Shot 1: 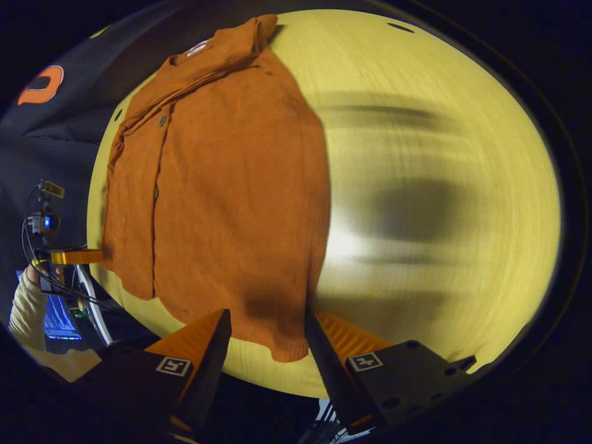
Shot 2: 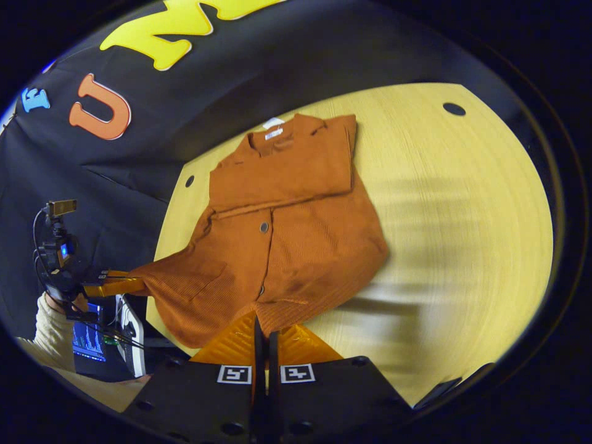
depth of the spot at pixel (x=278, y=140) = 463 millimetres
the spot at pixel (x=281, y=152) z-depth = 418 millimetres
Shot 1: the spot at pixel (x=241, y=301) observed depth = 158 millimetres
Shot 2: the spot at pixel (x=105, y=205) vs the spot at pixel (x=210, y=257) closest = the spot at pixel (x=210, y=257)
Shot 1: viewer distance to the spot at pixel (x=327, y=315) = 125 millimetres
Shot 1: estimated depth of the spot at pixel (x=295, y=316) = 142 millimetres
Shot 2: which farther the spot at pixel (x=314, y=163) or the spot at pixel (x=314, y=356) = the spot at pixel (x=314, y=163)
